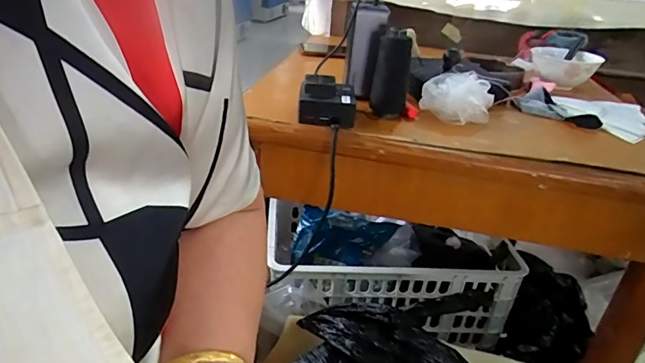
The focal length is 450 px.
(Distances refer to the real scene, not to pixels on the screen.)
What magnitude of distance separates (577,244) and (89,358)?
1.835 ft

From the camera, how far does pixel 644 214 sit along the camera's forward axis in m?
0.503

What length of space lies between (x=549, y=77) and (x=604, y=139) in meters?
0.282

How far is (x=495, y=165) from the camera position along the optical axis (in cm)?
51.9

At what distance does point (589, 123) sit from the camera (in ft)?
2.104

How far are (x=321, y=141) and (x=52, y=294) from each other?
0.421 m

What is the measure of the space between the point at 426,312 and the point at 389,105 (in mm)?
316

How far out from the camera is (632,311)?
59.2 centimetres

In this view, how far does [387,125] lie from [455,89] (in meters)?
0.108

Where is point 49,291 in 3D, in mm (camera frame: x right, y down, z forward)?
(-92, 37, 151)

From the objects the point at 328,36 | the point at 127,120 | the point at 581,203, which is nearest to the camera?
the point at 127,120

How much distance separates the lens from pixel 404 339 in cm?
63.3

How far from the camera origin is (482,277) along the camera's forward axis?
0.821 meters

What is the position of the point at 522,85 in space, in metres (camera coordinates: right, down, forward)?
(0.359, -0.171, 0.804)

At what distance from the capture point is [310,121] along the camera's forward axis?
557 millimetres

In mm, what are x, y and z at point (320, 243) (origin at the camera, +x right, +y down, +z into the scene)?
(-4, 120, 865)

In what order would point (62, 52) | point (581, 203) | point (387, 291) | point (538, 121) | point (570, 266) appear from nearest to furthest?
1. point (62, 52)
2. point (581, 203)
3. point (538, 121)
4. point (387, 291)
5. point (570, 266)

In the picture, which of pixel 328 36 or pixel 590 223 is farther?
pixel 328 36

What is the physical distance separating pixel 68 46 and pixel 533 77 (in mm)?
810

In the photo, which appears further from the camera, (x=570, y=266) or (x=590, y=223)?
(x=570, y=266)

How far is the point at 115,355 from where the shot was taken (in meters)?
0.166

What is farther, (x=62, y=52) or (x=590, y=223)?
(x=590, y=223)

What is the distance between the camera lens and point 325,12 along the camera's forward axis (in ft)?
3.534
